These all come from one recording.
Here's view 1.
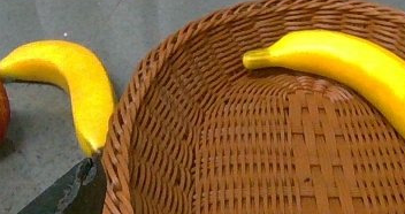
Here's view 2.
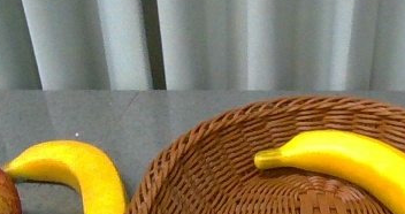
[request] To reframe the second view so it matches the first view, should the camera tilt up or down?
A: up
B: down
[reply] B
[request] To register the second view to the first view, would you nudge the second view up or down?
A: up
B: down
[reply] A
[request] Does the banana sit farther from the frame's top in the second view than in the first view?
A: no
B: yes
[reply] B
